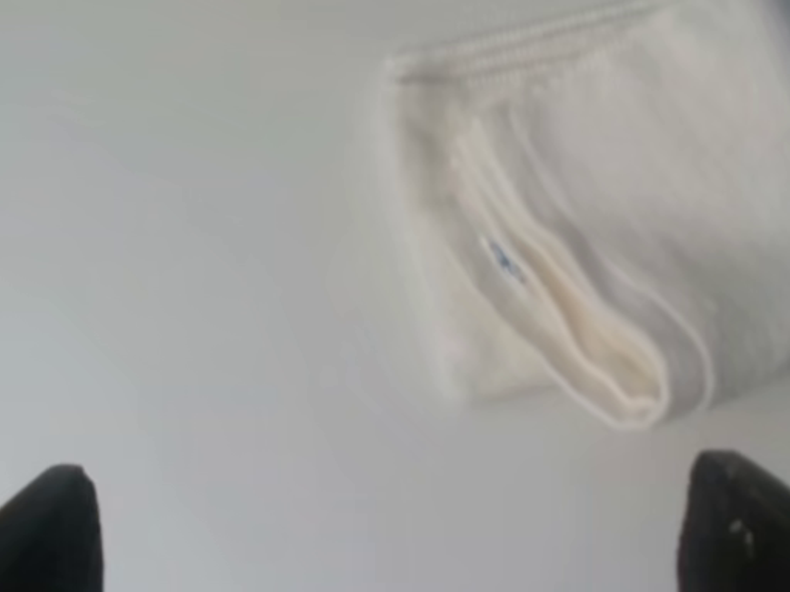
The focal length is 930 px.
Could you work out how far sideways the hand needs to shift to line up with the small label at (500, 255), in cm? Roughly is fine.
6 to the right

Forward gap along the gripper's axis between gripper tips and the small label at (500, 255), in cm? Roughly is fine. Digits only.
29

